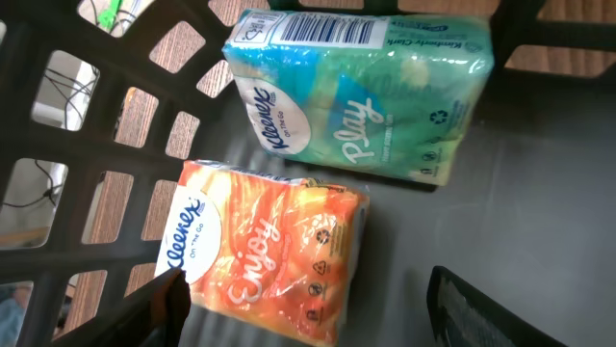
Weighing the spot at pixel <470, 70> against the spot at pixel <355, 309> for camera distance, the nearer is the spot at pixel <470, 70>.
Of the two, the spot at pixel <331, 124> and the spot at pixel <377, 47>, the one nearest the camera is the spot at pixel <377, 47>.
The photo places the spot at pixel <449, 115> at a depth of 8.5 centimeters.
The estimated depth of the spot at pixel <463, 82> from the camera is 7.7 centimeters.
